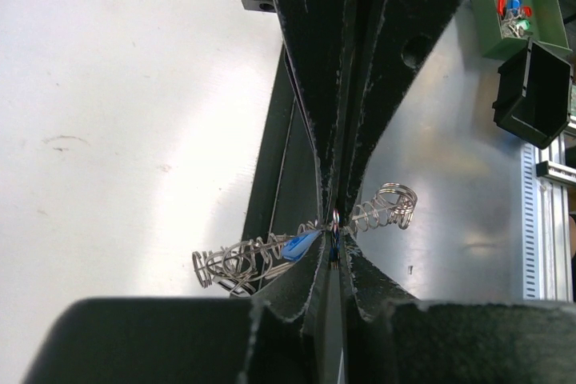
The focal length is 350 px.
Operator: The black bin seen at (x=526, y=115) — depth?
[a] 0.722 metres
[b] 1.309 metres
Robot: a
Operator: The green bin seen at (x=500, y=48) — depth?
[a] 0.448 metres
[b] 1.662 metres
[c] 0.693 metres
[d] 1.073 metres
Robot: c
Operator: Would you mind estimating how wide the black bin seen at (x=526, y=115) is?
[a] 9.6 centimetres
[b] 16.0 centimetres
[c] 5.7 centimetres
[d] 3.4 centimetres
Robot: b
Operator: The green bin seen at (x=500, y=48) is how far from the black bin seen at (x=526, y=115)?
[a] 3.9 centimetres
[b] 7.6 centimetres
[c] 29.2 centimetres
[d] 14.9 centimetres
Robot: d
